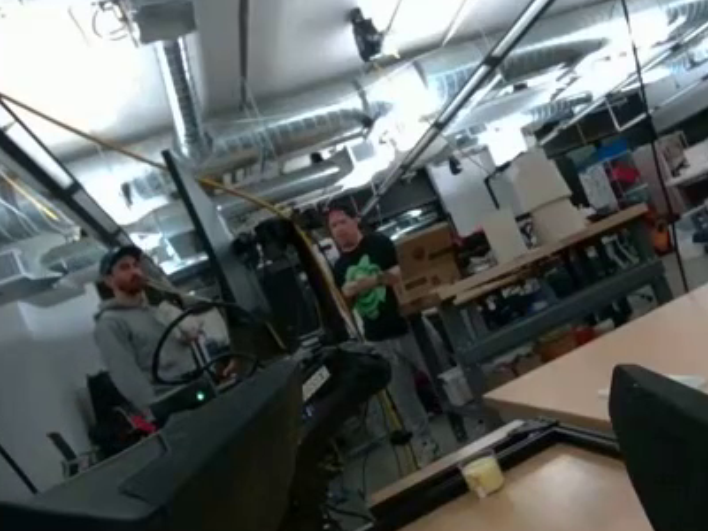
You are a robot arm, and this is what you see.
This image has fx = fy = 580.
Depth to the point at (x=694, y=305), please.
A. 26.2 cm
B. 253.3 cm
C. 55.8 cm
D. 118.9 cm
D
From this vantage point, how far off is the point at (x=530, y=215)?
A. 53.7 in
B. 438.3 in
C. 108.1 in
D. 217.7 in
C
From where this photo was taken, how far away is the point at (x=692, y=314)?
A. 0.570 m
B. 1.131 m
B
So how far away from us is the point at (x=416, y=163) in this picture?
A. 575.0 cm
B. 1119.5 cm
A
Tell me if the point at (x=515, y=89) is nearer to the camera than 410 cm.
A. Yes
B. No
B
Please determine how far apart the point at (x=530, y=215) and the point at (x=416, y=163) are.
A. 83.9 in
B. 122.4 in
B
